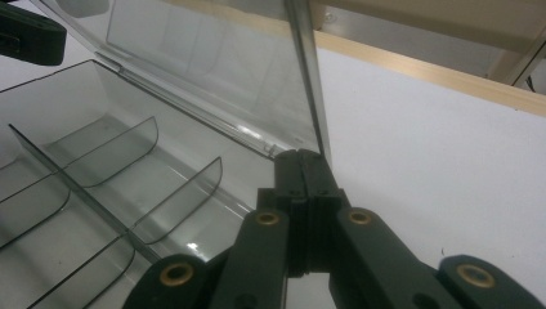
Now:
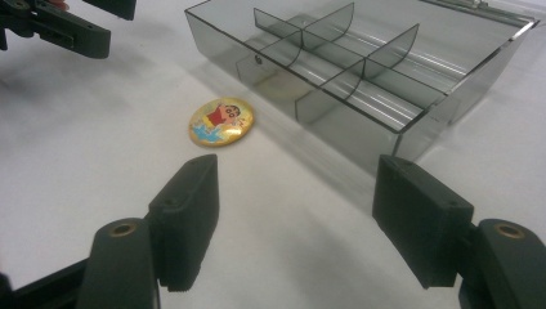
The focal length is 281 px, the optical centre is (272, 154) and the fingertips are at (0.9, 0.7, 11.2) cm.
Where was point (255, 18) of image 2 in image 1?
[16, 135]
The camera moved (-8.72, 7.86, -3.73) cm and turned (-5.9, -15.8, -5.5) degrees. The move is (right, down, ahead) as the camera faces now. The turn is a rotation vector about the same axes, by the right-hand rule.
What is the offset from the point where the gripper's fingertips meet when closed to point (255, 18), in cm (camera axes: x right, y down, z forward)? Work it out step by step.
In image 1: (16, 135)
Lens distortion: small
With the camera's turn undone = (16, 135) rotated by (5.9, 15.8, 5.5) degrees = (133, 94)
Parallax in x = 133 - 255 = -122 px
Pixels from centre = 133 - 272 = -139 px
Depth = (focal length × move right - pixels from centre × move ahead) / parallax = (281 × (-8.72) - (-139) × (-3.73)) / (-122) = (-2450.32 - 518.47) / (-122) = -2968.79 / (-122) = 24.3 cm
Right of the camera = (x - centre x) × depth / focal length = (255 - 272) × 24.3 / 281 = -1.5 cm
Down from the camera = (y - centre y) × depth / focal length = (18 - 154) × 24.3 / 281 = -11.8 cm
Offset = (right, down, depth) - fingertips = (-1.5, -11.8, 24.3) - (0.9, 0.7, 11.2) = (-2.4, -12.5, 13.1) cm
Between the fingers? no
